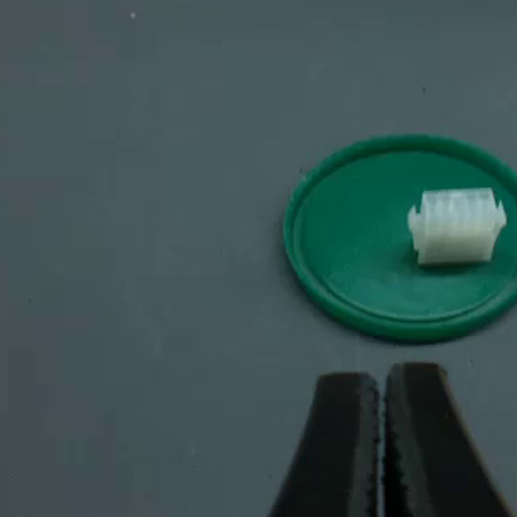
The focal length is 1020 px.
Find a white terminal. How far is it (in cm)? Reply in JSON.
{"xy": [455, 227], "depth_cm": 32.7}
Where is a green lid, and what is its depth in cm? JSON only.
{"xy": [345, 222], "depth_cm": 35.3}
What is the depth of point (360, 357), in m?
0.315
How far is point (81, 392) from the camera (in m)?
0.313
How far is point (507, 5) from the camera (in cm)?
43.7
